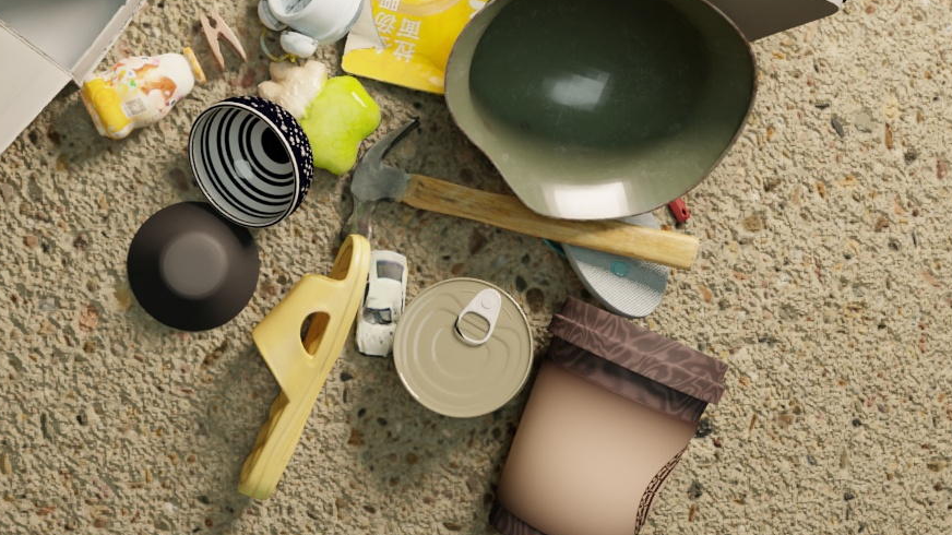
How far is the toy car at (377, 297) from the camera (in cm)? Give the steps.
Edge pixels: (394, 251), (371, 356)
Physical size ≈ 10.4 cm
Size in the image = sqrt((394 - 371)^2 + (356 - 251)^2) = 107 px
Focal length ≈ 1000 px
Depth = focal length * physical size / size in the image = 1000 * 10.4 / 107 = 97.2 cm
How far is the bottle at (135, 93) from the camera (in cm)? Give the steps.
Edge pixels: (89, 114), (198, 62)
Physical size ≈ 11.0 cm
Size in the image = sqrt((198 - 89)^2 + (114 - 62)^2) = 121 px
Depth = focal length * physical size / size in the image = 1000 * 11.0 / 121 = 90.9 cm
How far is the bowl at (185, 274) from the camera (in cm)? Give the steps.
Edge pixels: (126, 266), (260, 266)
Physical size ≈ 12.4 cm
Size in the image = 260 - 126 = 134 px
Depth = focal length * physical size / size in the image = 1000 * 12.4 / 134 = 92.5 cm
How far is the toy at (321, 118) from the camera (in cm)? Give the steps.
Edge pixels: (270, 63), (353, 166)
Physical size ≈ 12.6 cm
Size in the image = sqrt((353 - 270)^2 + (166 - 63)^2) = 132 px
Depth = focal length * physical size / size in the image = 1000 * 12.6 / 132 = 95.5 cm
